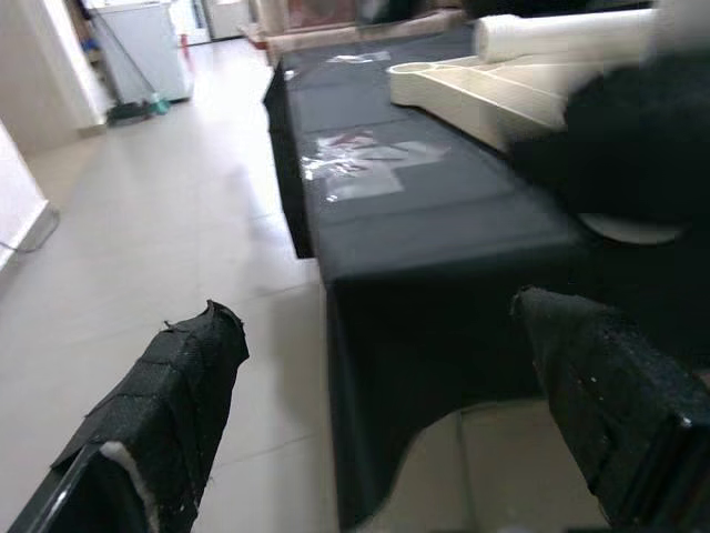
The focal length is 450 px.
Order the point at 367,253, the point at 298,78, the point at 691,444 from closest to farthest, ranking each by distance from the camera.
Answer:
1. the point at 691,444
2. the point at 367,253
3. the point at 298,78

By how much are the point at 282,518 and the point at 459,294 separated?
0.785 metres

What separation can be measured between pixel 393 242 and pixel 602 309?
200mm

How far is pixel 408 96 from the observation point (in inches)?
19.89

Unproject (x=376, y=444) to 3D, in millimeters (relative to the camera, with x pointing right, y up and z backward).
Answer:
(9, -96, -245)

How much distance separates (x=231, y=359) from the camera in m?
0.097

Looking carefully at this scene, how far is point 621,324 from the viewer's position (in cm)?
7.6

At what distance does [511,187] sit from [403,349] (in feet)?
0.482

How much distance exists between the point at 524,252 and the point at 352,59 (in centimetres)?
60.5

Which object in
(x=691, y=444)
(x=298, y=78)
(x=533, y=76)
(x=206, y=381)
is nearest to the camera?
(x=691, y=444)

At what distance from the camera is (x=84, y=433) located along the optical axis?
63 millimetres

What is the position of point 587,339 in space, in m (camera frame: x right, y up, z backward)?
(0.039, -0.012, -0.077)

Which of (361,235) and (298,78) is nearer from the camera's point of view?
(361,235)

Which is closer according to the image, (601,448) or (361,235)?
(601,448)

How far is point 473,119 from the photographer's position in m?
0.411

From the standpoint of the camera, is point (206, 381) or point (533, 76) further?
point (533, 76)

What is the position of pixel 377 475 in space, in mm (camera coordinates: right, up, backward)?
(9, -111, -241)

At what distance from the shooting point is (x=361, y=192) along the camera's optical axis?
33.8cm

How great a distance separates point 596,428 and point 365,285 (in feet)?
0.587

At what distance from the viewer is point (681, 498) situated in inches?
2.46

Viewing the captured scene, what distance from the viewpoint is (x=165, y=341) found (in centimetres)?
8.2

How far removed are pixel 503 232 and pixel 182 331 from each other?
0.225m

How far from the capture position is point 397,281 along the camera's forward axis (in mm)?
249
